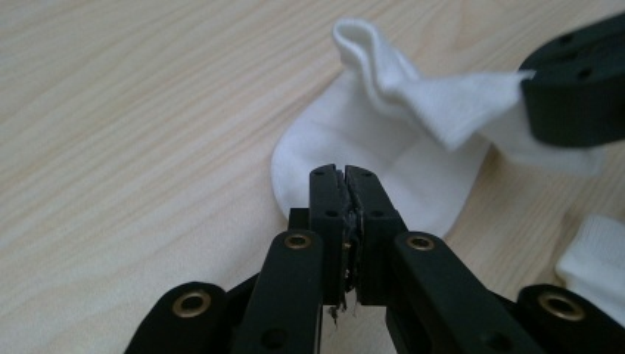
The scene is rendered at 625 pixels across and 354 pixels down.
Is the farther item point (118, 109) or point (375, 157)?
point (118, 109)

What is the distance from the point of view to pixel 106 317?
11.1 cm

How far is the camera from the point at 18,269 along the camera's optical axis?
117 millimetres

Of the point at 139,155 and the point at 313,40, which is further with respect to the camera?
the point at 313,40

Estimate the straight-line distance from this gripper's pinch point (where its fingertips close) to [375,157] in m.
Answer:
0.026

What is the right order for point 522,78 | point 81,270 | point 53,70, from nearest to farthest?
point 522,78 < point 81,270 < point 53,70

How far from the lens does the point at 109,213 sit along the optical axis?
0.424 feet

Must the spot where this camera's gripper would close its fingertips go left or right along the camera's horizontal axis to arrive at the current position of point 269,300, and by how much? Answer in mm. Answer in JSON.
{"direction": "left", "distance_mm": 17}

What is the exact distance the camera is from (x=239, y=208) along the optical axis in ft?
0.436

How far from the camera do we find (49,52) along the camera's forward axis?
0.565 ft

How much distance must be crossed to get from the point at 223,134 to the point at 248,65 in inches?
1.86

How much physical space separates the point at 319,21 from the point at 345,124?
0.095 meters

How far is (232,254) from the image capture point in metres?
0.124

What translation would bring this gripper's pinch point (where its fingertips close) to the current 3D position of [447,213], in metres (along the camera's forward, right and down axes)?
(0.006, 0.041, 0.006)

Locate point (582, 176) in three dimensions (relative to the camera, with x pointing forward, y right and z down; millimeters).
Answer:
(147, 125, 0)

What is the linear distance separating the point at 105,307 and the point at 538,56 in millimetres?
159

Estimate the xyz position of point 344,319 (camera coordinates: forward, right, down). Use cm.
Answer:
(10.0, 1.0, 4.5)

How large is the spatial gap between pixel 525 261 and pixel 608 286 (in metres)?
0.030

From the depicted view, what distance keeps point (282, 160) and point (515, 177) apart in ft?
0.350

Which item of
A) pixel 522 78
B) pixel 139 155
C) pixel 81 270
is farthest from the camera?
pixel 139 155

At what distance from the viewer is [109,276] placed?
117 mm

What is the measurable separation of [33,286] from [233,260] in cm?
7.1

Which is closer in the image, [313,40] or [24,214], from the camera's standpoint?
[24,214]

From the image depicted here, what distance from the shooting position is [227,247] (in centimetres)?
12.5

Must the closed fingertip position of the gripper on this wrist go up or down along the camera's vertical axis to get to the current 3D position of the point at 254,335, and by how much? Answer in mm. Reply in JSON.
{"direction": "down", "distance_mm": 16}

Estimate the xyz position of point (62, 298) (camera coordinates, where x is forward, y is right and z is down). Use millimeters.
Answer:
(113, -89, 43)

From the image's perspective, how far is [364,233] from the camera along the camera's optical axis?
0.076 m
